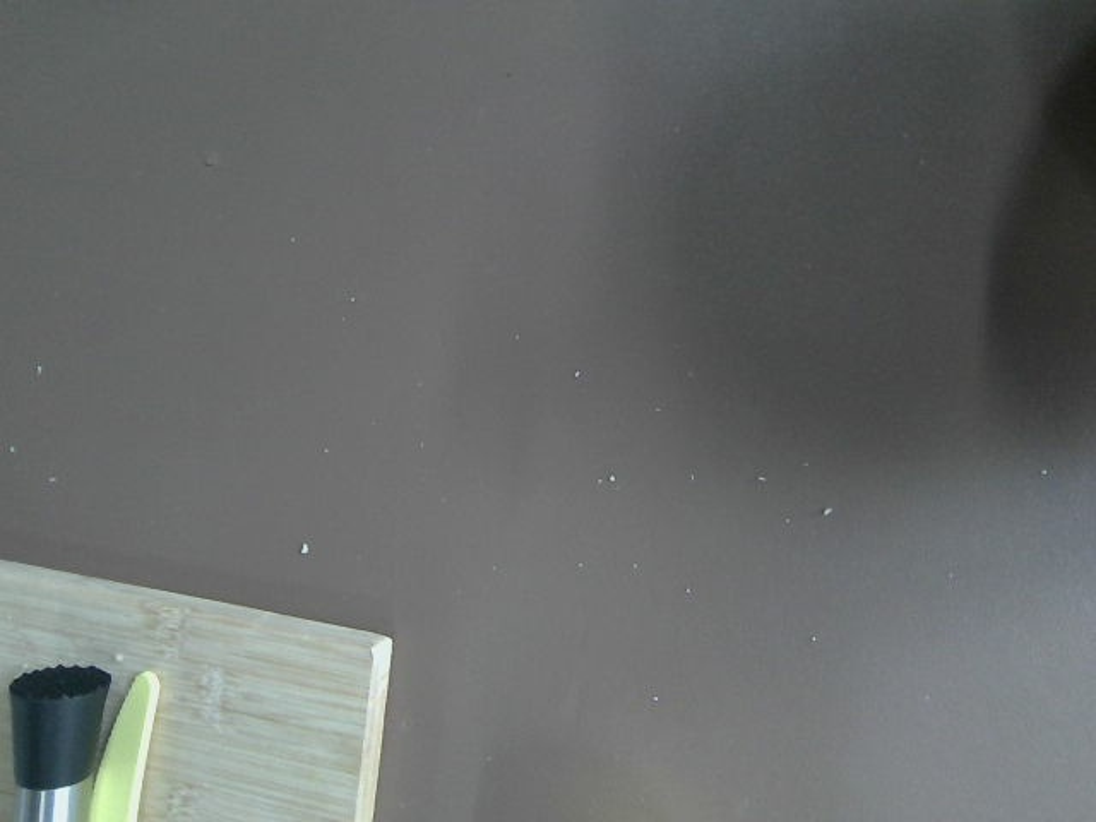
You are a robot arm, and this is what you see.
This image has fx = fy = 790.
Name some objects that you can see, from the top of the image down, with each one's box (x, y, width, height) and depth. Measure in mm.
1. wooden cutting board: [0, 560, 392, 262]; 294 mm
2. black and silver muddler: [9, 666, 102, 156]; 281 mm
3. yellow-green plastic knife: [89, 671, 70, 151]; 298 mm

